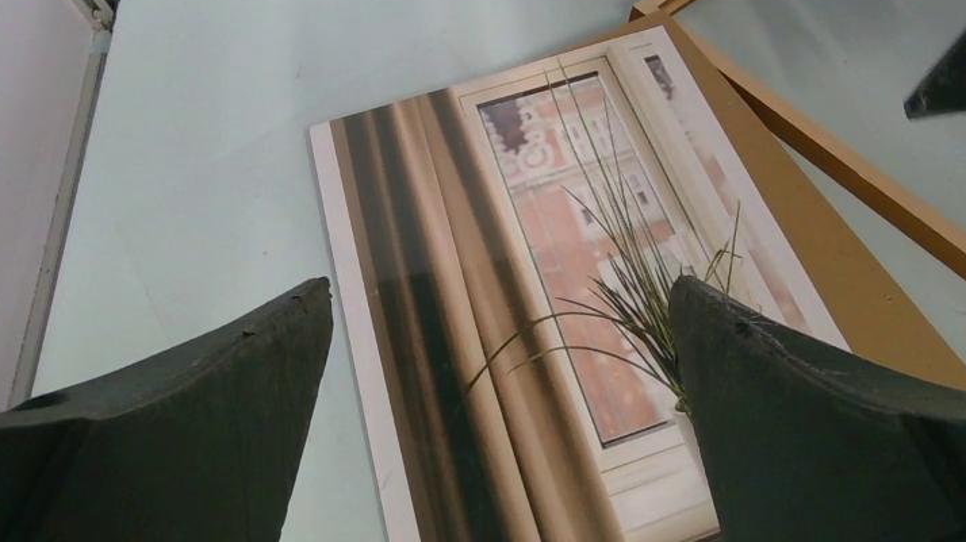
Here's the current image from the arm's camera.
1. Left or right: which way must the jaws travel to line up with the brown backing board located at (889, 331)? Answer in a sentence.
Aligning the TCP with the brown backing board located at (889, 331) requires a shift to the right.
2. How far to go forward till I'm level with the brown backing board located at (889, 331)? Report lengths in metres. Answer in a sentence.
Measured along the approach axis, the fingertips are short of the brown backing board located at (889, 331) by 0.105 m.
